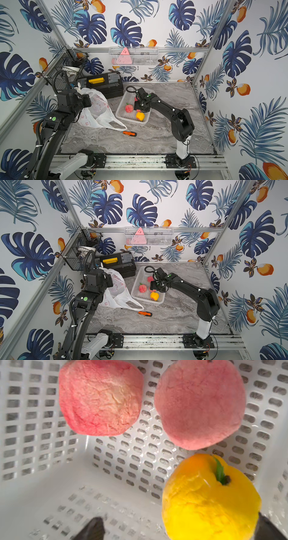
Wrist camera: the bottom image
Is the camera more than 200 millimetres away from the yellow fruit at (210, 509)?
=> No.
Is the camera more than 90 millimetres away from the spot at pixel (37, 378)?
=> Yes.
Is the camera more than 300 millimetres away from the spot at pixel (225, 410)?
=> No.
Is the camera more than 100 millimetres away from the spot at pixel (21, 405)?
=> Yes.
